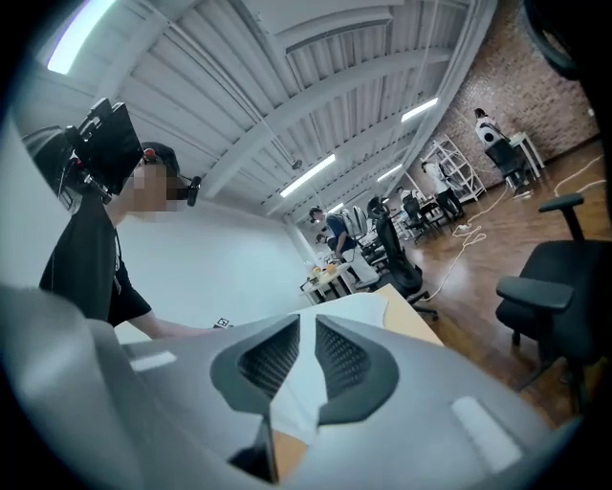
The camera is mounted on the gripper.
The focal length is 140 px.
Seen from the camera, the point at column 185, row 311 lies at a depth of 0.99 metres.
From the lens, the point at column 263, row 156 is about 2.18 metres away.
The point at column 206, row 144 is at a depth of 1.40 metres.
